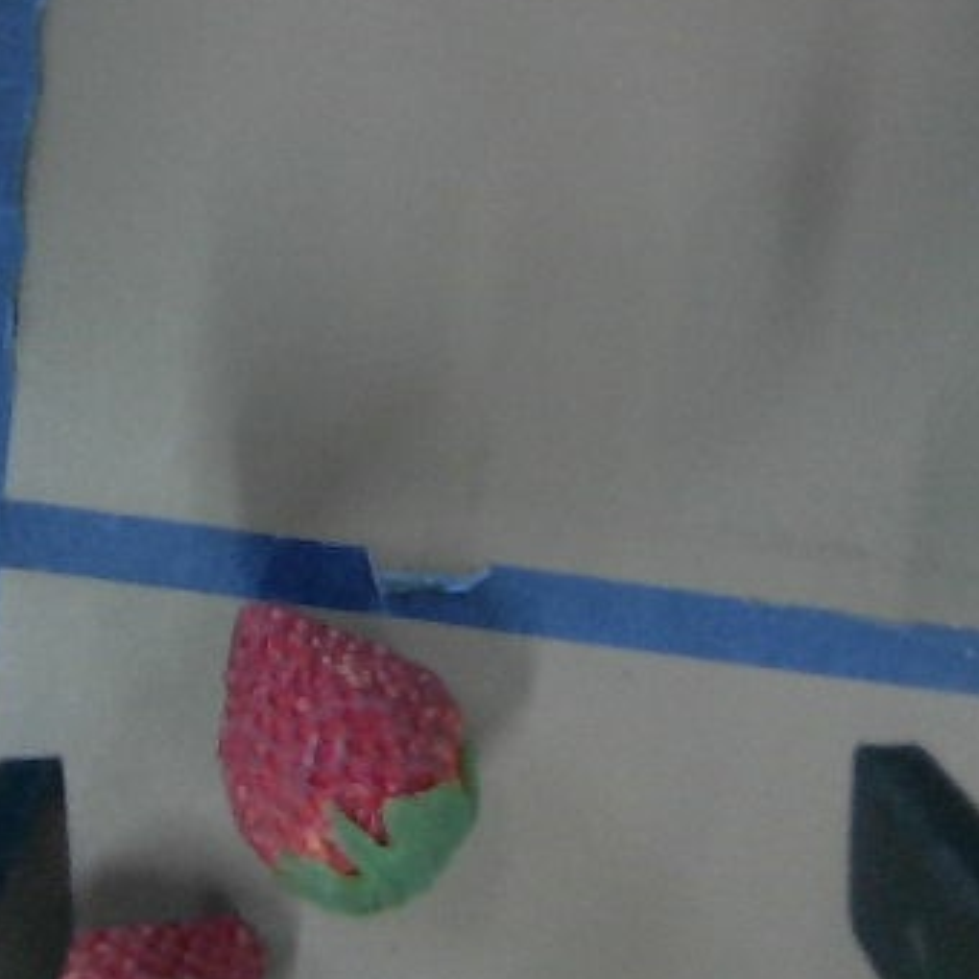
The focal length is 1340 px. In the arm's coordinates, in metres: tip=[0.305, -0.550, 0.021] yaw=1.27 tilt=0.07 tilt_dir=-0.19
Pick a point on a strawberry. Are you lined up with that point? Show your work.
Strawberry: at (341, 750)
Spot straight below the gripper: (451, 788)
Offset right in the image ≈ -0.013 m
Offset up in the image ≈ 0.006 m
Image right, in the arm's axes = (cos(yaw), sin(yaw)) = (cos(1.27), sin(1.27)) = (0.296, 0.955)
Image up, in the arm's axes = (-sin(yaw), cos(yaw)) = (-0.955, 0.296)
Move = offset right · image right + offset up · image up = -0.013 · (0.296, 0.955) + 0.006 · (-0.955, 0.296) = (-0.010, -0.011) m
Target = tip + move = (0.305, -0.550) + (-0.010, -0.011) = (0.295, -0.561) m
Distance to move = √((-0.010)² + (-0.011)²) = 0.015 m
Lined up (within 0.02 m)? 0.015 < 0.02, so yes
